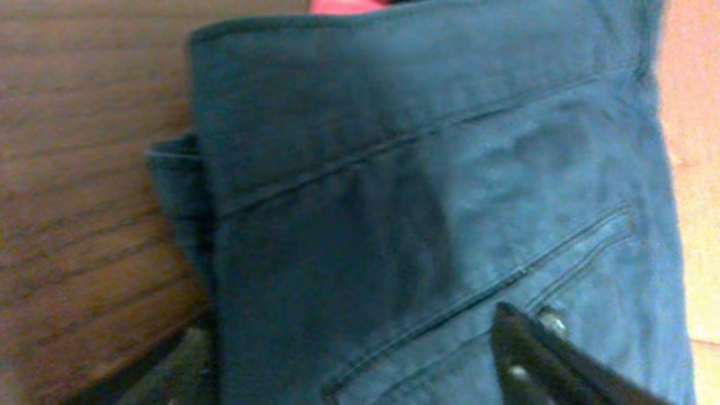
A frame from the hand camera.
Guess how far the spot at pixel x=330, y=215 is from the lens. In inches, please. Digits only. 3.8
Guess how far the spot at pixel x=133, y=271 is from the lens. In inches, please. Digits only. 3.4
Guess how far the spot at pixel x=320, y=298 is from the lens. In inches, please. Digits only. 3.7
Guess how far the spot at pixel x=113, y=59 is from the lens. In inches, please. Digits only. 3.4
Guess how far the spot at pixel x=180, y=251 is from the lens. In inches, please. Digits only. 3.7
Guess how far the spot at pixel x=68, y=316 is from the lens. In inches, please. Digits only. 3.1
